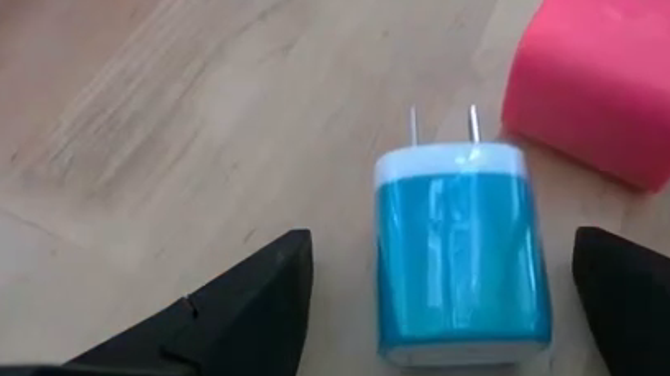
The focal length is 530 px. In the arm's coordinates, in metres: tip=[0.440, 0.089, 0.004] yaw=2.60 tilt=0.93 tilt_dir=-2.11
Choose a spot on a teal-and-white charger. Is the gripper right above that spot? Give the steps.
Teal-and-white charger: at (462, 256)
Going straight down, the gripper lands at: (442, 246)
Offset right in the image ~ 0.001 m
Offset up in the image ~ -0.011 m
Image right, in the arm's axes = (cos(yaw), sin(yaw)) = (cos(2.60), sin(2.60)) = (-0.857, 0.516)
Image up, in the arm's axes = (-sin(yaw), cos(yaw)) = (-0.516, -0.857)
Move = offset right * image right + offset up * image up = 0.001 * (-0.857, 0.516) + (-0.011) * (-0.516, -0.857) = (0.005, 0.010) m
New position = tip + move = (0.440, 0.089) + (0.005, 0.010) = (0.445, 0.099) m
Distance to move = sqrt(0.005**2 + 0.010**2) = 0.011 m
Lined up (within 0.02 m)? 0.011 < 0.02, so yes
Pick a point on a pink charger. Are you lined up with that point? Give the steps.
Pink charger: at (624, 73)
Going straight down, the gripper lands at: (442, 246)
Offset right in the image ~ 0.034 m
Offset up in the image ~ 0.024 m
Image right, in the arm's axes = (cos(yaw), sin(yaw)) = (cos(2.60), sin(2.60)) = (-0.857, 0.516)
Image up, in the arm's axes = (-sin(yaw), cos(yaw)) = (-0.516, -0.857)
Move = offset right * image right + offset up * image up = 0.034 * (-0.857, 0.516) + 0.024 * (-0.516, -0.857) = (-0.042, -0.003) m
New position = tip + move = (0.440, 0.089) + (-0.042, -0.003) = (0.398, 0.086) m
Distance to move = sqrt((-0.042)**2 + (-0.003)**2) = 0.042 m
Lined up (within 0.02 m)? 0.042 >= 0.02, so no
